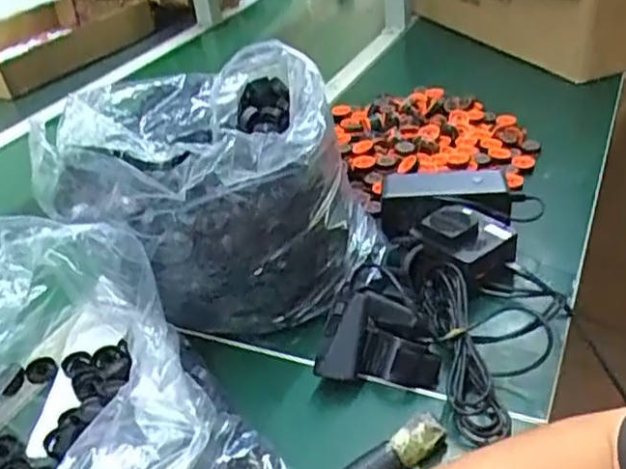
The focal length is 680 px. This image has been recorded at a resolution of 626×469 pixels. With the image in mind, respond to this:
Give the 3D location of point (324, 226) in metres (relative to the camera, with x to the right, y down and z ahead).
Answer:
(0.009, -0.007, 0.569)

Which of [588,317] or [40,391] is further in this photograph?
[588,317]

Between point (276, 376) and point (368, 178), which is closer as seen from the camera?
point (276, 376)

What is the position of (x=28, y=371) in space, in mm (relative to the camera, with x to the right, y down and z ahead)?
(-247, 119, 590)

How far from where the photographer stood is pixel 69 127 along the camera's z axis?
57.0 centimetres

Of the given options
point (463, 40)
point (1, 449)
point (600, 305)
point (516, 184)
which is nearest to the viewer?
point (1, 449)

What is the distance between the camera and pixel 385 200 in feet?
2.25

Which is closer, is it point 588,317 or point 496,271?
point 496,271

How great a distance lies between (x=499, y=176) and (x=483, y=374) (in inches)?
10.03

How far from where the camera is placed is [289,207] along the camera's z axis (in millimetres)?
530

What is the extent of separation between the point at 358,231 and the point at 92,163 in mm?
252

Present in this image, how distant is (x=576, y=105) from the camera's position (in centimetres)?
101.2

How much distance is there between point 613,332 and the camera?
59.05 inches

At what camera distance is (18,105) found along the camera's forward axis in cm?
118.9

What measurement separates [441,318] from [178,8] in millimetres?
1134

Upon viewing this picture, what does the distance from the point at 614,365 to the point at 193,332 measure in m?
1.21

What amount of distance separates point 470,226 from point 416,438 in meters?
0.22

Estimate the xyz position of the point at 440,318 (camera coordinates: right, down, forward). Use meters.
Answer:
(0.107, 0.071, 0.572)

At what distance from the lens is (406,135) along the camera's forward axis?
81.8cm

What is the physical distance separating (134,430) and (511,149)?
540mm

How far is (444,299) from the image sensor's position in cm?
57.5

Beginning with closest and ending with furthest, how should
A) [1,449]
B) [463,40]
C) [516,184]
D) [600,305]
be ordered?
[1,449] → [516,184] → [463,40] → [600,305]

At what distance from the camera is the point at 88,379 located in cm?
56.5
